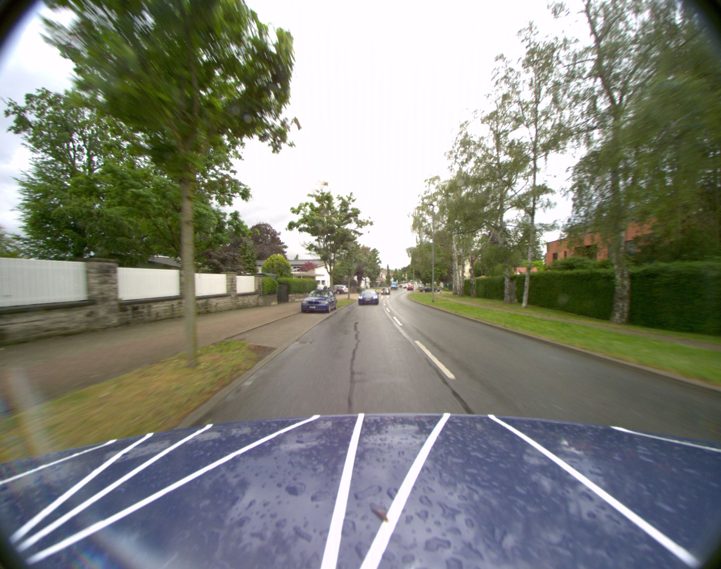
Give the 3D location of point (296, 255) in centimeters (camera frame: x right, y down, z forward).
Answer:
(-1862, -924, 7264)

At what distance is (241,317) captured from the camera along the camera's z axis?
12.4 m

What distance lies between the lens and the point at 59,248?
70.8ft

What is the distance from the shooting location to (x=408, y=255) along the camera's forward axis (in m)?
41.2

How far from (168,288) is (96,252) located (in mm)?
18218

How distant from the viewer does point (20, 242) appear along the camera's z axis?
2164 cm

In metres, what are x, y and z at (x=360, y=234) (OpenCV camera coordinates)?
(-0.16, -4.42, 21.41)

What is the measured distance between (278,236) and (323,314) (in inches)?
2320

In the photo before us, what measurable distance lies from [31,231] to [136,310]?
23.4m

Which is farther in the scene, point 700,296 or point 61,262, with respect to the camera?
point 61,262

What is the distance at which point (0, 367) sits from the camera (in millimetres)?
4556

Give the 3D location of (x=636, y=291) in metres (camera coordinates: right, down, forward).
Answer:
(13.21, 0.17, 12.19)

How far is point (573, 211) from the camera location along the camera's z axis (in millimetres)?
13055

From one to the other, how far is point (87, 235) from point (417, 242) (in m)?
38.9

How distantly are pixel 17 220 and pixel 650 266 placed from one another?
1719 inches

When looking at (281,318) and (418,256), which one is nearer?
(281,318)

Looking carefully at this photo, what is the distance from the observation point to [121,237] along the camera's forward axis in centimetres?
2427

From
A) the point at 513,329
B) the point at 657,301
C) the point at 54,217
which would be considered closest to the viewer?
the point at 513,329

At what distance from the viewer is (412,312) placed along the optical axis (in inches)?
631

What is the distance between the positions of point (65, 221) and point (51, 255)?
3.04 metres

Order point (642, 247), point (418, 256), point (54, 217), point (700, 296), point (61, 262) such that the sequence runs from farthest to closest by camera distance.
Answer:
point (418, 256), point (61, 262), point (54, 217), point (642, 247), point (700, 296)

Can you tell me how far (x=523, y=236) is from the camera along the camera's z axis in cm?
1823

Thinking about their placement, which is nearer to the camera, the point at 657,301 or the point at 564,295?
the point at 657,301
